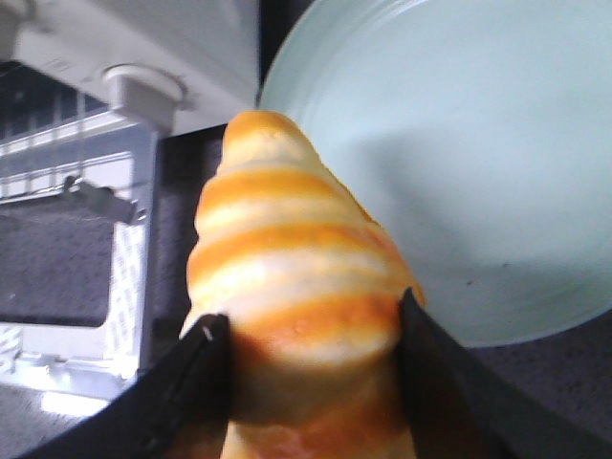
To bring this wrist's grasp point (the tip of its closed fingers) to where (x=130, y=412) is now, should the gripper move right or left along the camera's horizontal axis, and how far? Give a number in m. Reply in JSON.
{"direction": "left", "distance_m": 0.030}

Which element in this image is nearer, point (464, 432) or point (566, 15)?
point (464, 432)

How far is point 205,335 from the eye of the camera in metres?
0.10

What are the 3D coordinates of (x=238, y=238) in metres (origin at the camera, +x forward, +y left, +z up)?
(0.112, 0.015, -0.005)

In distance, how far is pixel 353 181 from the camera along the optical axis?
248mm

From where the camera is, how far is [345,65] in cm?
26.1

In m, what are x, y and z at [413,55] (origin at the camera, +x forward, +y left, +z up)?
(0.245, -0.057, 0.084)

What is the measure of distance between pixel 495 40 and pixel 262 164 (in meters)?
0.16

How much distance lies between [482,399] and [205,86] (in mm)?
192

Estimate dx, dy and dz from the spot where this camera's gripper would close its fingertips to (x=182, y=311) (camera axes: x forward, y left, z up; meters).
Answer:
(0.174, 0.077, -0.025)

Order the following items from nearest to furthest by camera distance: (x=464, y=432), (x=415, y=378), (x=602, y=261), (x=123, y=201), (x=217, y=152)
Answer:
(x=464, y=432) < (x=415, y=378) < (x=602, y=261) < (x=123, y=201) < (x=217, y=152)

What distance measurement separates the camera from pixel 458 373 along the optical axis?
82 mm

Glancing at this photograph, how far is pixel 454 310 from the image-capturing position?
0.687ft

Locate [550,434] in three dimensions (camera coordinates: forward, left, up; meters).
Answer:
(0.064, -0.034, -0.029)

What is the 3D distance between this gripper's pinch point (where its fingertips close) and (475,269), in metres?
0.12

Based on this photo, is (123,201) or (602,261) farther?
(123,201)

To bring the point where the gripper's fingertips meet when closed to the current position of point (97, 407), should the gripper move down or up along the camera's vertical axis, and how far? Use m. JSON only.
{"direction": "down", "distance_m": 0.074}

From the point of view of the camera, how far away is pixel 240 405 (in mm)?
104

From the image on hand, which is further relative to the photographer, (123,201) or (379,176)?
(123,201)

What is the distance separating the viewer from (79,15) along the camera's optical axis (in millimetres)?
177

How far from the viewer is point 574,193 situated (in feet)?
0.64

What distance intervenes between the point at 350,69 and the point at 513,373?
17.1cm

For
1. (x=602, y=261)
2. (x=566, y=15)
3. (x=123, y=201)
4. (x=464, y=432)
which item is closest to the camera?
(x=464, y=432)

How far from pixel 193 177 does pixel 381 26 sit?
0.487 feet

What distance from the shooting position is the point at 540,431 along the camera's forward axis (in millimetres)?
65

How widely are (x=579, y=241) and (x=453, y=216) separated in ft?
0.17

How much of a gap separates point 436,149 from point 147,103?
0.457 ft
